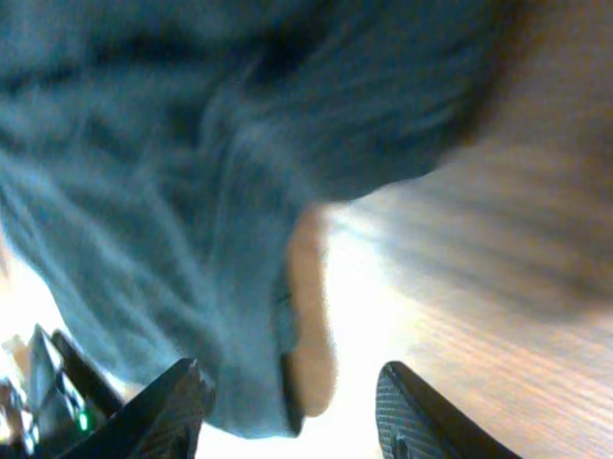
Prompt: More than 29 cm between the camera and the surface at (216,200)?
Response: nope

